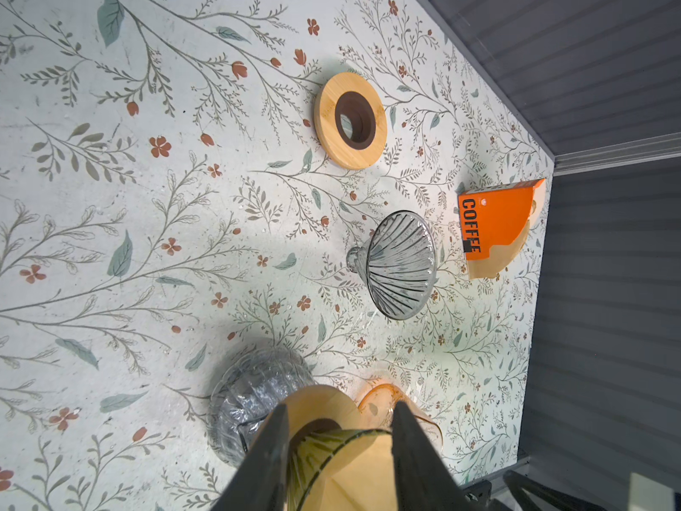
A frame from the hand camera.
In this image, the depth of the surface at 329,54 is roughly 34.0 cm.
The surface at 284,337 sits 32.0 cm from the camera.
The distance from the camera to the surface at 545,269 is 78.6 cm.
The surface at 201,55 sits 26.0 cm from the camera.
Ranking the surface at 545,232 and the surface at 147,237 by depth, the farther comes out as the surface at 545,232.
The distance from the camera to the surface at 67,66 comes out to 20.9 cm.
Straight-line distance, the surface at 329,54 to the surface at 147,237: 27.4 cm.
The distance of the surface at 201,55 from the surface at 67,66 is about 9.8 cm.
